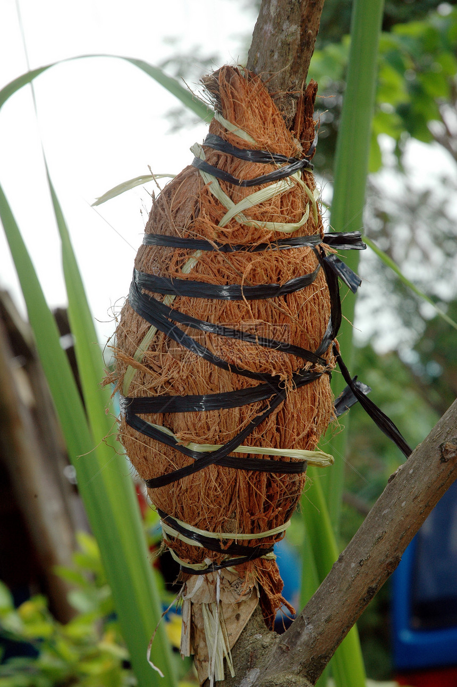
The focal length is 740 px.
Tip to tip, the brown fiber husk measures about 24.0 cm.
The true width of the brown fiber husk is 8.9 cm.
